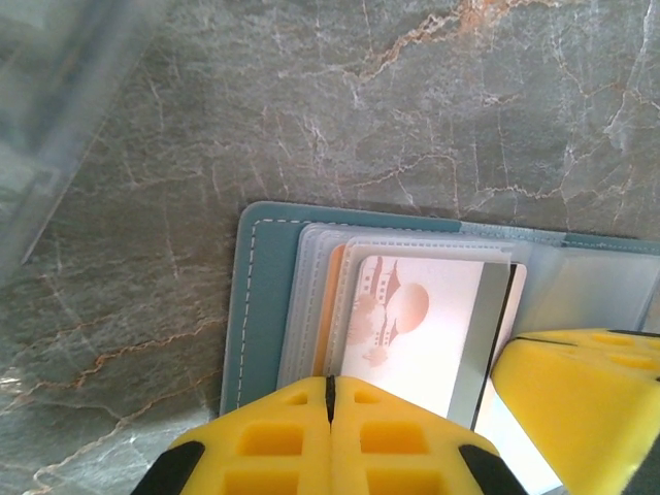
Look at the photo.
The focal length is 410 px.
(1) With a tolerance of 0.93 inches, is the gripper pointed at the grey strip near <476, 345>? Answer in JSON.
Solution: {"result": false}
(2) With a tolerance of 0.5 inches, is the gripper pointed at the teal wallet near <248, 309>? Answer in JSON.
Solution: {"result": false}
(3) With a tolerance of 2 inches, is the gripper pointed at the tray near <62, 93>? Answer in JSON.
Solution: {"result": false}
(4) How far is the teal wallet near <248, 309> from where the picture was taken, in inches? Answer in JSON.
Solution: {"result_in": 3.5}
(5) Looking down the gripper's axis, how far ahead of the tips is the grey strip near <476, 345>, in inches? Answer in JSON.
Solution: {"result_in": 0.9}
